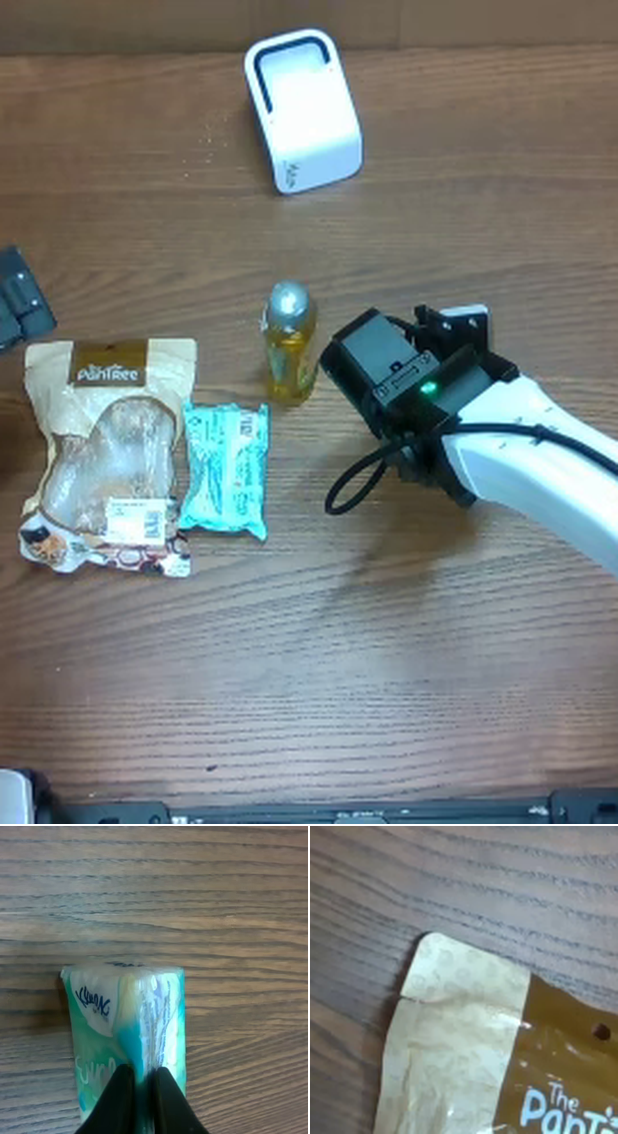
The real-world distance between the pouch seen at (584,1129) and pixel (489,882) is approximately 9.7 cm.
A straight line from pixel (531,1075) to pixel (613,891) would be 8.3 cm long.
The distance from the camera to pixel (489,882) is 24.1 cm.
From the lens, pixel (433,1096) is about 20.9 cm away.
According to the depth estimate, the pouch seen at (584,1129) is 22.0 cm from the camera.
